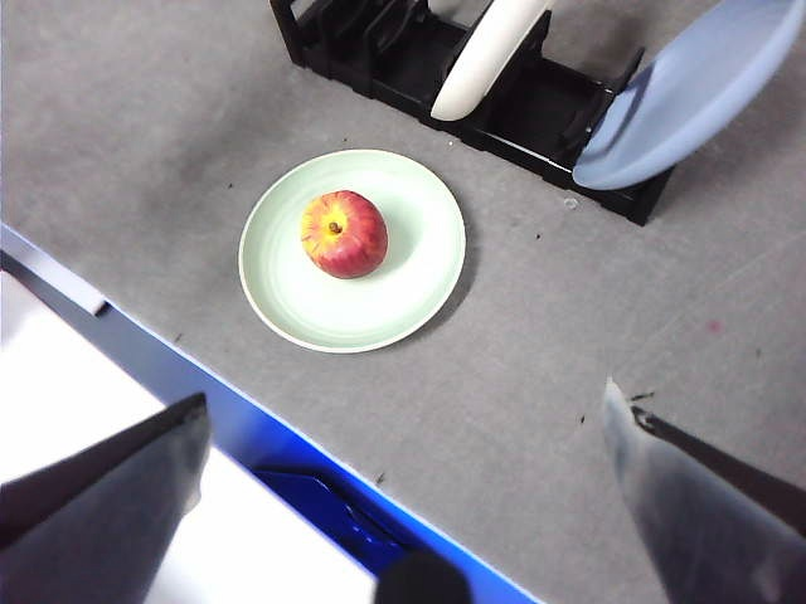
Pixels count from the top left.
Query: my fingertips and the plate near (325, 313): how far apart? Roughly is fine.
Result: 36 centimeters
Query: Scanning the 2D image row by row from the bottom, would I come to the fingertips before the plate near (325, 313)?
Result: Yes
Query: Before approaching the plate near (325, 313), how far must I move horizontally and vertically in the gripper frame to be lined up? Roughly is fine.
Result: Left 7 centimeters, then down 12 centimeters
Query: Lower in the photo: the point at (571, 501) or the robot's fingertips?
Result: The point at (571, 501)
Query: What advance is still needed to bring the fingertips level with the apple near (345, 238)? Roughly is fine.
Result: 32 centimeters
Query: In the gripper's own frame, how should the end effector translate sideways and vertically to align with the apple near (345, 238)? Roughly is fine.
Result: Left 5 centimeters, then down 4 centimeters
